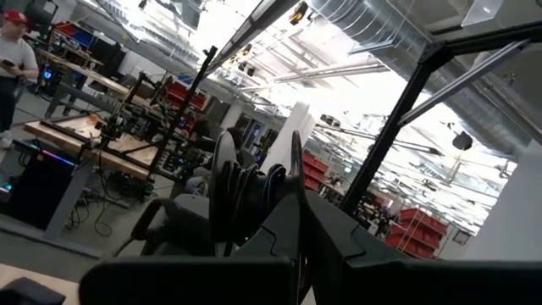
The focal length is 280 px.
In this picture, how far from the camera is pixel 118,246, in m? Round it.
2.2
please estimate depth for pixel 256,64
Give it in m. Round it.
5.3
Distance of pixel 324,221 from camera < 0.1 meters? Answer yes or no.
yes
